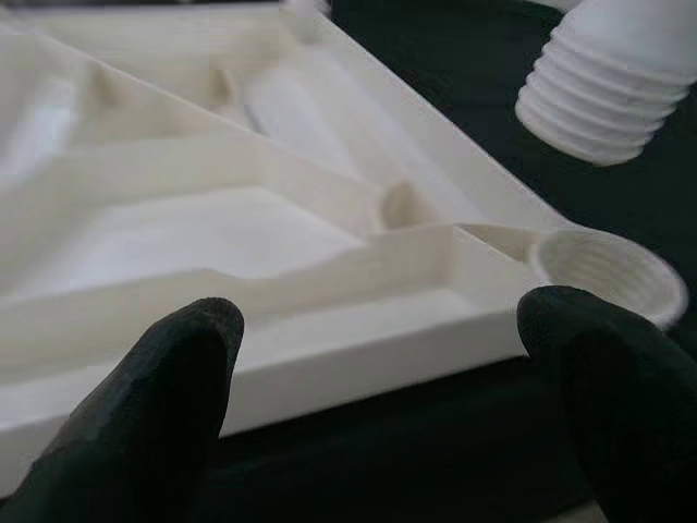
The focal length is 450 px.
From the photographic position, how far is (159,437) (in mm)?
64

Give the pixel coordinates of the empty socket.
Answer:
[607,274]

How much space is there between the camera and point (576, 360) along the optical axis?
0.259ft

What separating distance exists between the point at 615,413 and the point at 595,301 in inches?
0.89

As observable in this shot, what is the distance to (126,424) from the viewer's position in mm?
58

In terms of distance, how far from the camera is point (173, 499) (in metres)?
0.068

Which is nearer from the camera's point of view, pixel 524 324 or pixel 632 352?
pixel 632 352

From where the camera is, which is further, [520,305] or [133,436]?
[520,305]

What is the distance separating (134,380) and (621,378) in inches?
2.87

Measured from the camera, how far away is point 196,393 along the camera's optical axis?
0.247 ft

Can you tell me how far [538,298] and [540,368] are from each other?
15mm

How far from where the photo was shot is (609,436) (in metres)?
0.071

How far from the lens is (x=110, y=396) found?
0.061 meters

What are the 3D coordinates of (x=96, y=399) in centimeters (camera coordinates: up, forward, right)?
(-1.9, 6.2, -3.6)

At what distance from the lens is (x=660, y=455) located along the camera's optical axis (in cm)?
6.2

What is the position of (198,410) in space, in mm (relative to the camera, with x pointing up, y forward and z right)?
(-25, 76, -26)
